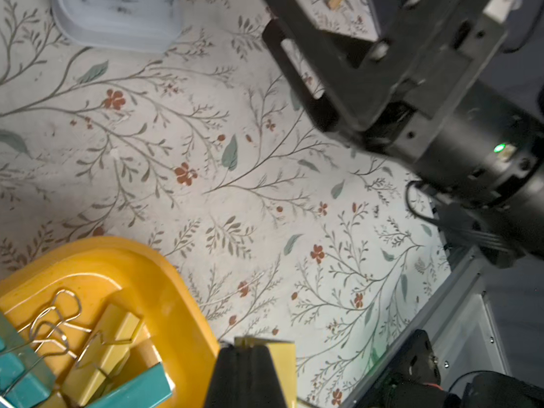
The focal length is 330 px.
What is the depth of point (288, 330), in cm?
30.5
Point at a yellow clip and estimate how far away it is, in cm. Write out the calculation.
Pixel: (103, 357)
Edges: (84, 348), (120, 368)
Size in pixels = √((120 − 84)² + (368 − 348)²) = 41 px
True size ≈ 2.5 cm
Distance = focal length × true size / size in pixels = 330 × 2.5 / 41 = 20.1 cm
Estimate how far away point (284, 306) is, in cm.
30.7
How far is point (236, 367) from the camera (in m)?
0.084
